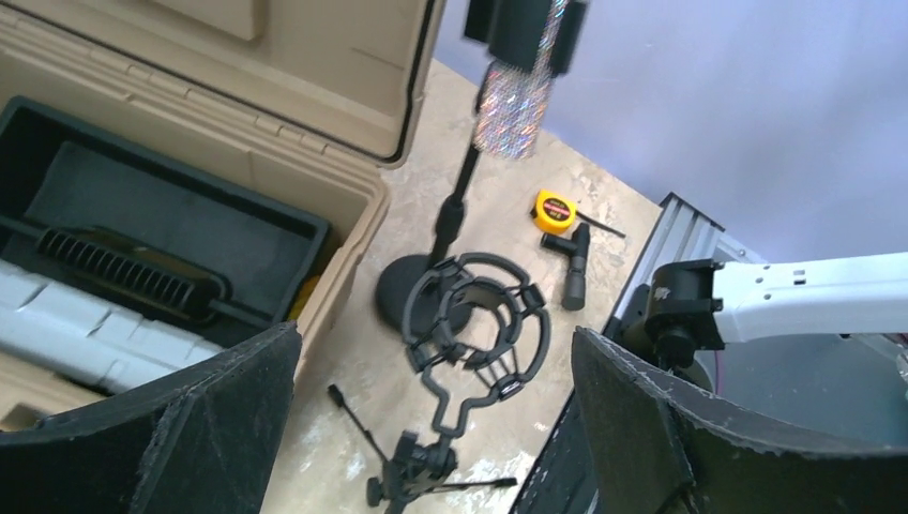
If this photo were flipped left-to-right, on which side would the tan case at 266,88 appear, left or right?
[A] right [B] left
=> A
Someone sees this photo directly on a screen. Which half, right or left, should they look at to find the part of the black tray at 84,179?
[A] left [B] right
=> A
